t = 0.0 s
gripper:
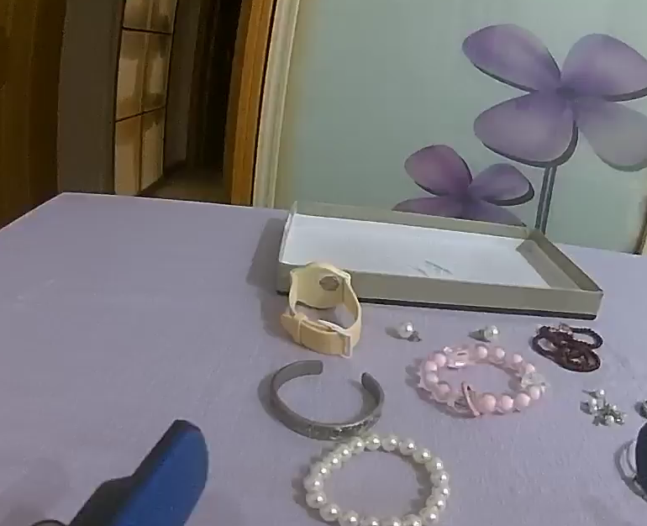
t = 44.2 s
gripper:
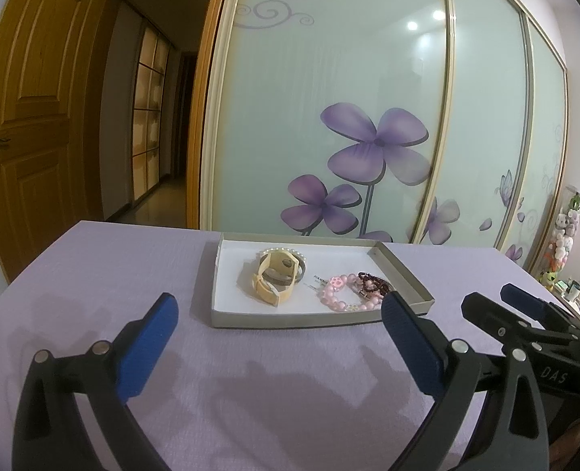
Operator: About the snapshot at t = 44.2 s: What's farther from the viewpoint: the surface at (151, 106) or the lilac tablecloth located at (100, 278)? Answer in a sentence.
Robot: The surface at (151, 106) is more distant.
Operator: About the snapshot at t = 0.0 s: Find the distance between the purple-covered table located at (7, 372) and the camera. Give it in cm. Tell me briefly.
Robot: Estimated at 28.5 centimeters.
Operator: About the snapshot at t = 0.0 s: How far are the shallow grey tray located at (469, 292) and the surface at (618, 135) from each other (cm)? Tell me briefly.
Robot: Best guess: 73.0 centimeters.
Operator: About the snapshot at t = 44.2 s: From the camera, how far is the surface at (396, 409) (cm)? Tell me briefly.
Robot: Roughly 17.8 centimeters.
